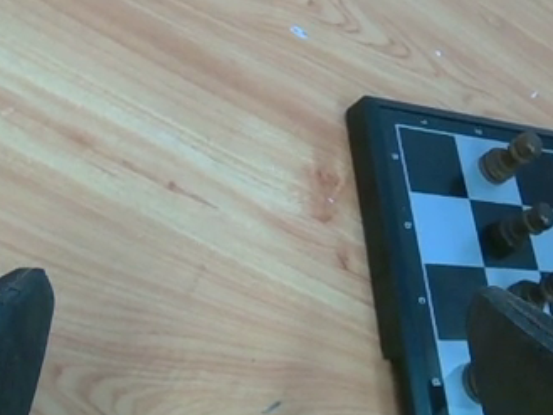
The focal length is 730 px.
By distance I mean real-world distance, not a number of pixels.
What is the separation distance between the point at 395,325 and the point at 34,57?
6.73 inches

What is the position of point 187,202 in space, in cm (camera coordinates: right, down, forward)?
(-3.4, -0.2, 27.6)

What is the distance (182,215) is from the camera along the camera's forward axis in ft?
0.894

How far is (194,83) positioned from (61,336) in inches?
4.68

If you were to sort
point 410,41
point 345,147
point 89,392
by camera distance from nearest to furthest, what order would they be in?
point 89,392
point 345,147
point 410,41

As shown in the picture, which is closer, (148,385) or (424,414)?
(148,385)

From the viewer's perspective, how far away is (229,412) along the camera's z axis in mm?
251

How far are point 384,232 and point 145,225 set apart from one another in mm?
96

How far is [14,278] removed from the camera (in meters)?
0.134

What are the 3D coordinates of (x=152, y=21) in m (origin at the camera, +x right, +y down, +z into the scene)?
(-0.052, -0.078, 0.301)

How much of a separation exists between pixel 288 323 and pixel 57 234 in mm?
91

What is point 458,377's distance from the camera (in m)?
0.278

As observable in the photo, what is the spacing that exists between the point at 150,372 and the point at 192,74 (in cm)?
12.4

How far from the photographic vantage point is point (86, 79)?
0.277m

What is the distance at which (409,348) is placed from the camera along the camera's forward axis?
27.6 centimetres

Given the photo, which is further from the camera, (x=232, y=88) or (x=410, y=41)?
(x=410, y=41)

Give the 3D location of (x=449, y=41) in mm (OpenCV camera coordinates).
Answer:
(91, -88, 384)

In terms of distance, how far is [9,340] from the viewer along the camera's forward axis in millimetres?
125

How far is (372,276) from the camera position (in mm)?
300

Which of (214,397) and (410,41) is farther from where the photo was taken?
(410,41)

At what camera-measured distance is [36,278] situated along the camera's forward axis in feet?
0.462

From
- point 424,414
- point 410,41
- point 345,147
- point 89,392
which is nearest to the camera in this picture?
point 89,392

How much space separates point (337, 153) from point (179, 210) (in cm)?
8.2
